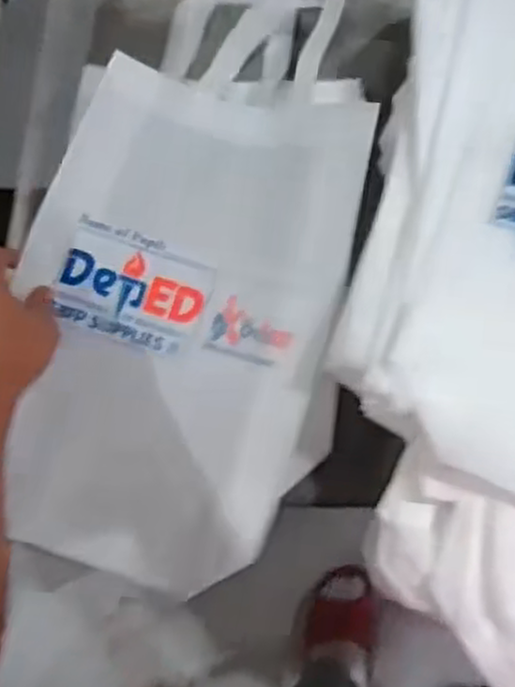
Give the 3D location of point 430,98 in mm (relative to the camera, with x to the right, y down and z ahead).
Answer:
(136, -193, 552)

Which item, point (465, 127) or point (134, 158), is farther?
point (134, 158)

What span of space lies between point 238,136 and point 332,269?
0.163 metres

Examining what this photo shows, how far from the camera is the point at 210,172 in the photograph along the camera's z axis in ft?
2.168

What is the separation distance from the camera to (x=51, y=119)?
79.7 centimetres

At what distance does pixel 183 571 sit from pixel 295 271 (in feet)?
0.827

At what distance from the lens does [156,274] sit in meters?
0.673

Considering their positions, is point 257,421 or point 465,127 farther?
point 257,421

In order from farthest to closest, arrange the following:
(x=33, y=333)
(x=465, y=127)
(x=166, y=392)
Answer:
(x=166, y=392), (x=33, y=333), (x=465, y=127)

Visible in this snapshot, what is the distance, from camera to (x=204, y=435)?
0.632m

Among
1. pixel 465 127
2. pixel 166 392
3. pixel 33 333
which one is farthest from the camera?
pixel 166 392

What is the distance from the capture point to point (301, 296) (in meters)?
0.617

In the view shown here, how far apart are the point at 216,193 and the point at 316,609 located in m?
0.934

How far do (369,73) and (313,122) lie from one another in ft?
0.582

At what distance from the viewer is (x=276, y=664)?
1361 millimetres

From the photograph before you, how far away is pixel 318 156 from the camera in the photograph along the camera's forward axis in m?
0.614

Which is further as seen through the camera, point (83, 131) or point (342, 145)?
point (83, 131)

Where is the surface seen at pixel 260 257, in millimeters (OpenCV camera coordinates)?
(4, -76, 640)

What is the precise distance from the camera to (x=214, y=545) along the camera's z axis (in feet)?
1.977

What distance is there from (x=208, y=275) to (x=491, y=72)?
0.296 m

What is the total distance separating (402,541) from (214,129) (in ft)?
1.293

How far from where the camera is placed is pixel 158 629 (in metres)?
1.419

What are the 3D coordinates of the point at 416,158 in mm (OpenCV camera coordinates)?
(124, -144, 550)
